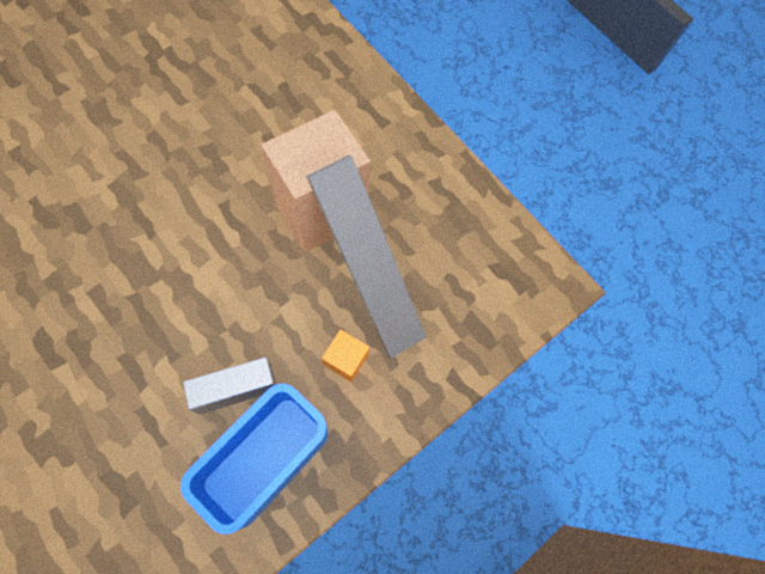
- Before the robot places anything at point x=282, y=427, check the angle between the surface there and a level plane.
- approximately 0°
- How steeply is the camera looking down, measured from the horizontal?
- approximately 70°
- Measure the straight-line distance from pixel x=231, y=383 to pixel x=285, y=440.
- approximately 3 inches
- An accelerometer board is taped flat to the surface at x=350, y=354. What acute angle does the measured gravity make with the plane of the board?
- approximately 90°
